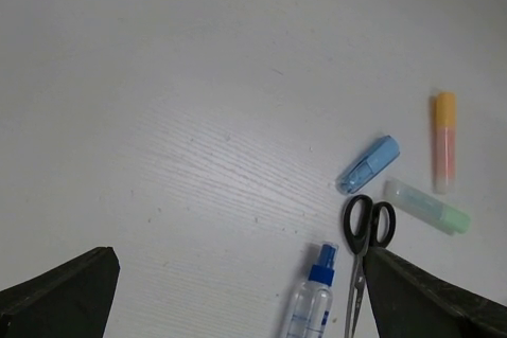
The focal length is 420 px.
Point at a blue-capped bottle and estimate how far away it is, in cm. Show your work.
Pixel: (307, 318)
Edge pixels: (289, 306), (328, 317)
Span in the image = √((328 − 289)² + (317 − 306)²) = 41 px
True span ≈ 3.7 cm
Depth = focal length × true span ÷ span in the image = 420 × 3.7 ÷ 41 = 37.9 cm
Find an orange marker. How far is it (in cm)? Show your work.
Pixel: (446, 104)
Edge pixels: (444, 193), (446, 92)
Span in the image = √((446 − 444)² + (193 − 92)²) = 101 px
True span ≈ 11.7 cm
Depth = focal length × true span ÷ span in the image = 420 × 11.7 ÷ 101 = 48.7 cm
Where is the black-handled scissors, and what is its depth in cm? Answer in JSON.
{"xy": [363, 238], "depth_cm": 42.7}
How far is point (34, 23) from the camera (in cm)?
31.5
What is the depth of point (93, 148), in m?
0.327
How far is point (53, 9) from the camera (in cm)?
32.1
